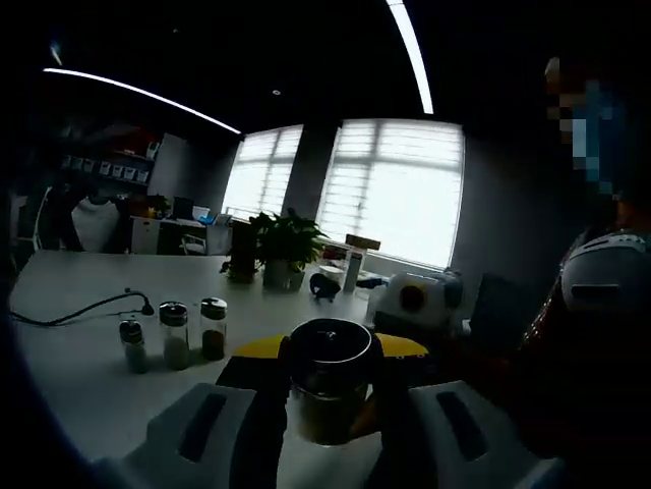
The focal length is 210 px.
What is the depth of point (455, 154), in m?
2.054
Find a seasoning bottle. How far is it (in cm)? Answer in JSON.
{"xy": [214, 308], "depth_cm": 34.1}
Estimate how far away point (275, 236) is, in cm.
93.6
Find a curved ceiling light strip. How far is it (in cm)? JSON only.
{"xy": [419, 68], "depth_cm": 122.6}
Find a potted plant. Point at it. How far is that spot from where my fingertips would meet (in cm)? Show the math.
Where the fingertips would meet: pixel (328, 325), depth ≈ 12.4 cm
Potted plant: pixel (288, 245), depth ≈ 93.7 cm
Forward = object depth − fingertip depth = 93.7 − 12.4 = 81.3 cm
Right of the fingertips ≈ -19.3 cm
Down from the fingertips ≈ -4.0 cm
Total distance = √(forward² + right² + down²) = √(81.3² + (-19.3)² + (-4.0)²) = 83.7 cm
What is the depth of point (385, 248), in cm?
244.5
